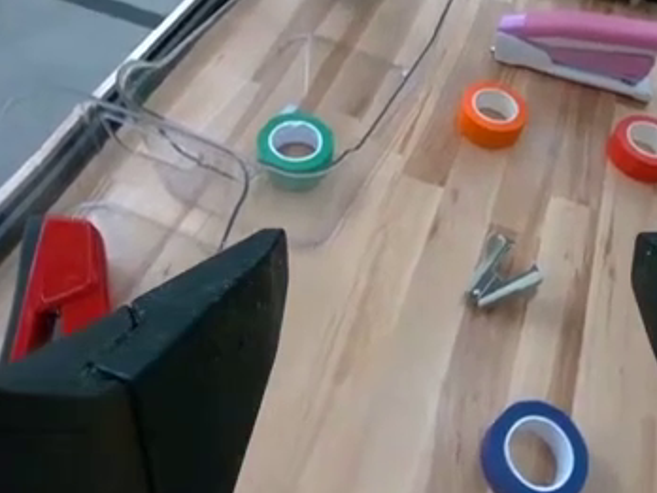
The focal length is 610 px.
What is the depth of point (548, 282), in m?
0.47
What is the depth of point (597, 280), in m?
0.48
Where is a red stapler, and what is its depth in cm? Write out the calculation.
Position in the image: (61, 297)
Opposite edges: (18, 285), (111, 302)
Span in pixels = sqrt((111 - 18)^2 + (302 - 285)^2) = 95 px
Physical span ≈ 5.5 cm
Depth = focal length * physical span / span in pixels = 610 * 5.5 / 95 = 35.3 cm
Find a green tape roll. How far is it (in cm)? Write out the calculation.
Position in the image: (297, 148)
Opposite edges: (257, 151), (333, 151)
Span in pixels = 333 - 257 = 76 px
Physical span ≈ 5.9 cm
Depth = focal length * physical span / span in pixels = 610 * 5.9 / 76 = 47.4 cm
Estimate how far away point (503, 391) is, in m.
0.41
